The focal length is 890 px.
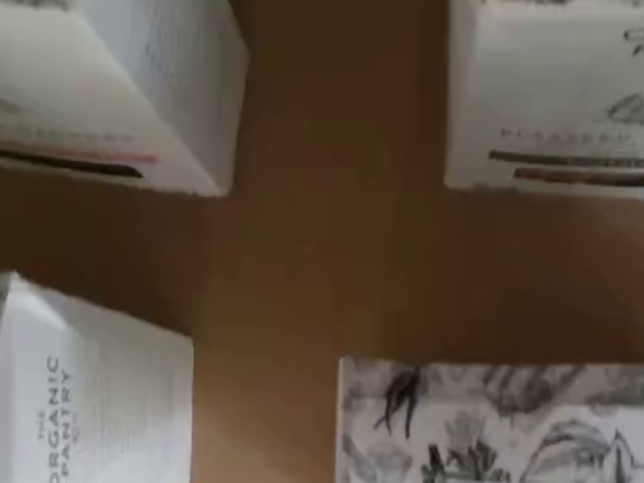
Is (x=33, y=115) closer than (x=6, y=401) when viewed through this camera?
No

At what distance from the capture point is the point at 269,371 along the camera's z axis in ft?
1.204

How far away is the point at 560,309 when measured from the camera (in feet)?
1.196

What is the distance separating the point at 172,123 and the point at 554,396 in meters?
0.161

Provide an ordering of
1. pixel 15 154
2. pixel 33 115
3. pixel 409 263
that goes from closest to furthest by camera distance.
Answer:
pixel 33 115 < pixel 15 154 < pixel 409 263

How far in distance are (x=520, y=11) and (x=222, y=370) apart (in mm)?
210

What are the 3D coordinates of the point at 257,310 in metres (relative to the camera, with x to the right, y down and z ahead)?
(-0.027, 0.029, 0.372)

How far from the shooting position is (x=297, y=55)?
0.392m

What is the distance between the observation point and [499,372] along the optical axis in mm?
180

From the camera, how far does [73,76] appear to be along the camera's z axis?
24.9 cm

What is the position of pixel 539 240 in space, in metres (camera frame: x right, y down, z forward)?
(0.092, -0.001, 0.370)

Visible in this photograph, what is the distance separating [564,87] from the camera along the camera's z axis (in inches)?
9.96

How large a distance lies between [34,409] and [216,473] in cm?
17.6

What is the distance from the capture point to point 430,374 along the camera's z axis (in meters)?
0.180

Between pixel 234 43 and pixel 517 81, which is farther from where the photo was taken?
pixel 234 43

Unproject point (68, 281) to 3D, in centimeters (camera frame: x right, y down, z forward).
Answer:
(-10.4, 1.7, 37.7)

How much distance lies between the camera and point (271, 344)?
36.9 cm

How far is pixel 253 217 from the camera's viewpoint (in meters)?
0.379

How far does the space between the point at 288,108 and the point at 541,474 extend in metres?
0.245

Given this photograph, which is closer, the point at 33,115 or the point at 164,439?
the point at 33,115

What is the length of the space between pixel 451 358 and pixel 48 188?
0.595 ft

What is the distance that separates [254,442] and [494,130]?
0.161 m

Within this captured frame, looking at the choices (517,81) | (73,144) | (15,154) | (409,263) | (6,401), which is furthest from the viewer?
(409,263)
